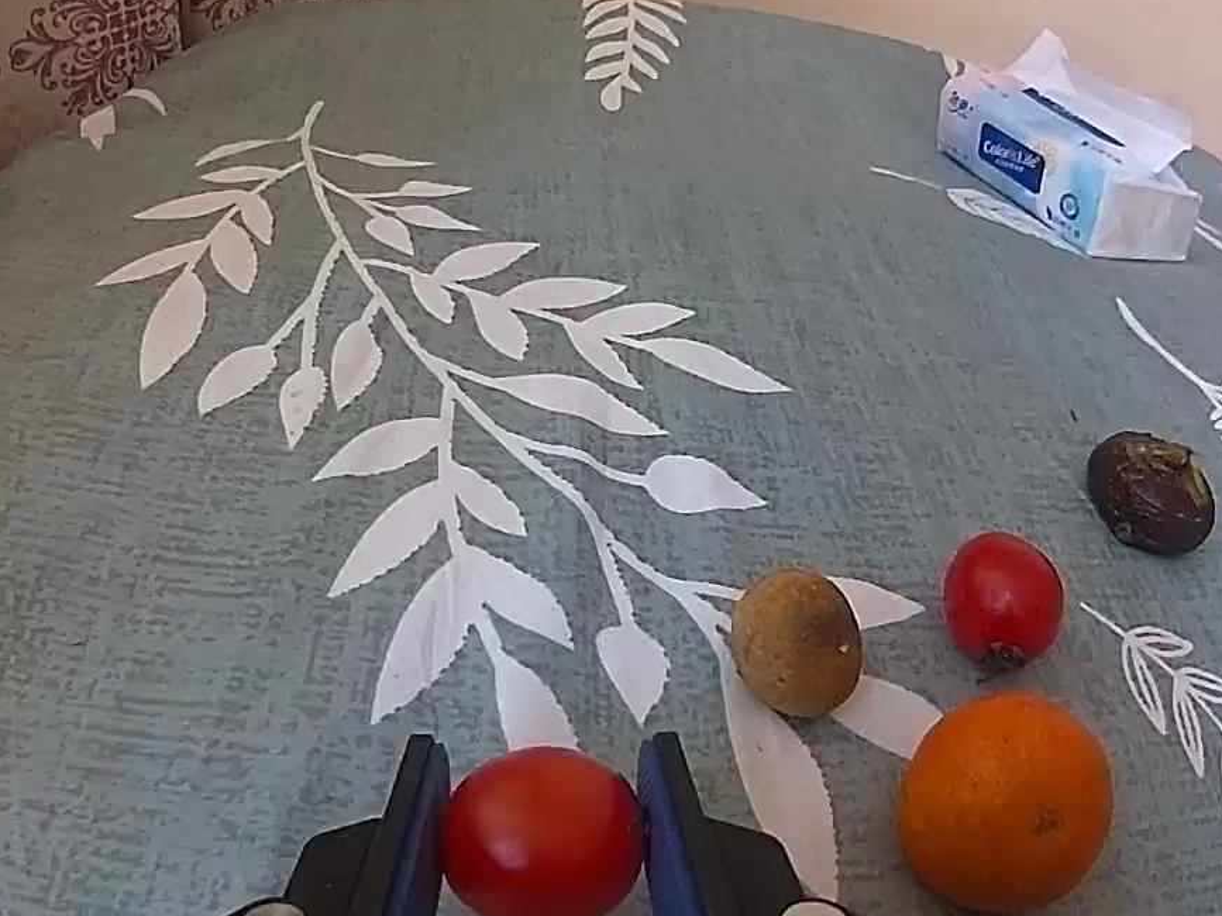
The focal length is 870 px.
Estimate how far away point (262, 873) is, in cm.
12.8
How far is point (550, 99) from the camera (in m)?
0.38
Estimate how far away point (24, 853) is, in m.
0.12
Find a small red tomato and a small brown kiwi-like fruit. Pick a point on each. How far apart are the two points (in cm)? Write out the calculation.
Small red tomato: pixel (539, 832), depth ≈ 10.1 cm
Small brown kiwi-like fruit: pixel (798, 641), depth ≈ 14.9 cm
Difference across the image ≈ 4.9 cm
Depth difference = 14.9 − 10.1 = 4.8 cm
Distance = √(difference across the image² + depth difference²) = √(4.9² + 4.8²) = 6.9 cm
